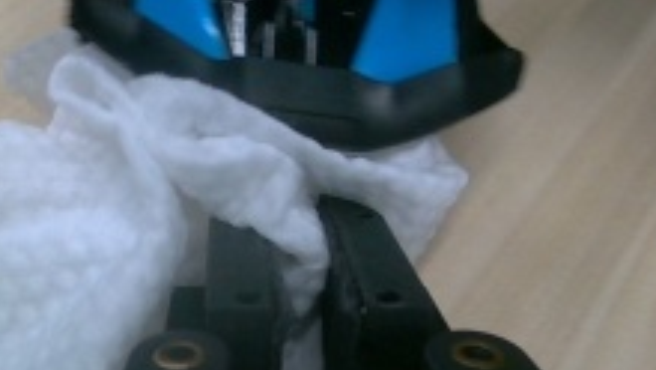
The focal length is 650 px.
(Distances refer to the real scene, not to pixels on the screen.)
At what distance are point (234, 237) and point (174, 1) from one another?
40 millimetres

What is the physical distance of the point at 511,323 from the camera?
12.6cm

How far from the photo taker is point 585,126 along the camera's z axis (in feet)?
0.487

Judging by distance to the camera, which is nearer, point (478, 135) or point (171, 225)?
point (171, 225)

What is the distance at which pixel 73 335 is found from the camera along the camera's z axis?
78mm

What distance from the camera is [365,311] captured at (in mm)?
68

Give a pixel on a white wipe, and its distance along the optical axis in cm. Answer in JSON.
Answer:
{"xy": [1, 302], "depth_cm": 7.9}

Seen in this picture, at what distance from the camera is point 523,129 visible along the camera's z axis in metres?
0.143

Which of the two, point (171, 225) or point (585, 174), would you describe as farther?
point (585, 174)

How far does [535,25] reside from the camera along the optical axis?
0.155m

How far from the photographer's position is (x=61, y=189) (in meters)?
0.084

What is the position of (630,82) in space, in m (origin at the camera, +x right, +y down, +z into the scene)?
(0.067, -0.023, 0.157)

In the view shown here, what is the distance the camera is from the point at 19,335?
0.257ft

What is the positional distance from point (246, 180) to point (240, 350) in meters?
0.023

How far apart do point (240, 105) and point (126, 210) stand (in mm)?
20

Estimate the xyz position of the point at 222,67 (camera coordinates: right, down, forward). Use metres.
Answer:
(-0.014, -0.015, 0.085)

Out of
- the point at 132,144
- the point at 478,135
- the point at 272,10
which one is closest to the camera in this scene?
the point at 132,144

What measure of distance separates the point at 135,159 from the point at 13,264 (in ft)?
0.070
